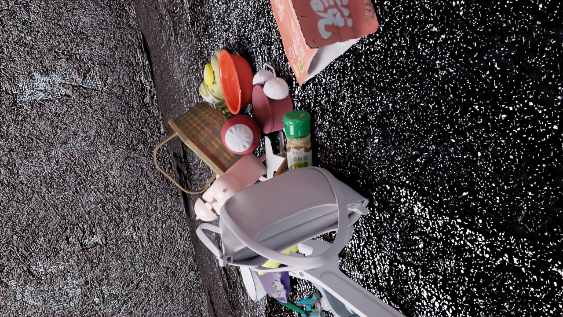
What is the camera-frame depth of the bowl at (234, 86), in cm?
82.4
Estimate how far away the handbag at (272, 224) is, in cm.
51.3
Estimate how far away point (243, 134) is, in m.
0.695
